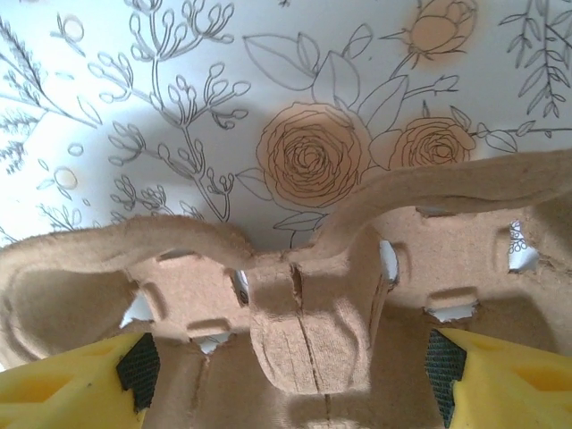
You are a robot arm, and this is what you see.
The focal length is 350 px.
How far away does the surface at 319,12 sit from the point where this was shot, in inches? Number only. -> 4.1
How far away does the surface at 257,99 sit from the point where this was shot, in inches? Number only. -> 4.6
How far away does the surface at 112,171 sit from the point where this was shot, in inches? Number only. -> 5.3
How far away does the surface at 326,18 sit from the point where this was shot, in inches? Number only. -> 4.2
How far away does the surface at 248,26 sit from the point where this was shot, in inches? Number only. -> 4.3
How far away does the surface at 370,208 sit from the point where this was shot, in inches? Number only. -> 3.3
